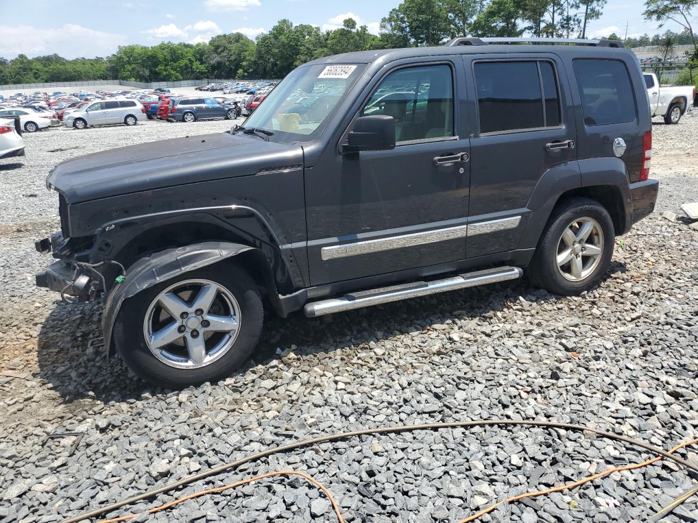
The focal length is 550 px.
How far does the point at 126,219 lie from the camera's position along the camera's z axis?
11.6 feet

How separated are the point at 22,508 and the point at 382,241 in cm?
277

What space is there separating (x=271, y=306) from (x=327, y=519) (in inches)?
88.3

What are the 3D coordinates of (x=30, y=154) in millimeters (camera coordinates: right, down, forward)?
(-10598, -3563, 18406)

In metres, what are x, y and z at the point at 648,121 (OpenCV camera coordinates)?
(2.84, -1.33, 5.25)

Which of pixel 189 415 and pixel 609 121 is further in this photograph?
pixel 609 121

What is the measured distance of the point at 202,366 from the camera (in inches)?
149

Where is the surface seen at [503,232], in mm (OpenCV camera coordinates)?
(1318, -244, 4719)

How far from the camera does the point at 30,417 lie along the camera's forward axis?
11.8ft

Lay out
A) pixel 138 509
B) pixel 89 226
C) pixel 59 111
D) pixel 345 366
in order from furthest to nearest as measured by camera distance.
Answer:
pixel 59 111
pixel 345 366
pixel 89 226
pixel 138 509

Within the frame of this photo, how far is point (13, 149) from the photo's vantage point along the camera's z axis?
14.7 meters

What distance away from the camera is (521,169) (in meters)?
4.62

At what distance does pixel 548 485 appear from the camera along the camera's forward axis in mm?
2918

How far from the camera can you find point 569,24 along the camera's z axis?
67.7 metres

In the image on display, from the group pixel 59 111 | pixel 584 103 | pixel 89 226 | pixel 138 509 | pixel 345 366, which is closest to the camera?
pixel 138 509

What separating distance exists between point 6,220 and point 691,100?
22.7 metres

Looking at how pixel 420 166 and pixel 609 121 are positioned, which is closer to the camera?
pixel 420 166

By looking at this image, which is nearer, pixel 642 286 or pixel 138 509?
pixel 138 509

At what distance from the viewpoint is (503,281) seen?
200 inches

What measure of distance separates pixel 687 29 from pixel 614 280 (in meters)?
48.8

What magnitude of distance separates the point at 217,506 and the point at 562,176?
3759 mm

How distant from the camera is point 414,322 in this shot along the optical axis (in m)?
4.80

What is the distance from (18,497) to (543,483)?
9.10ft
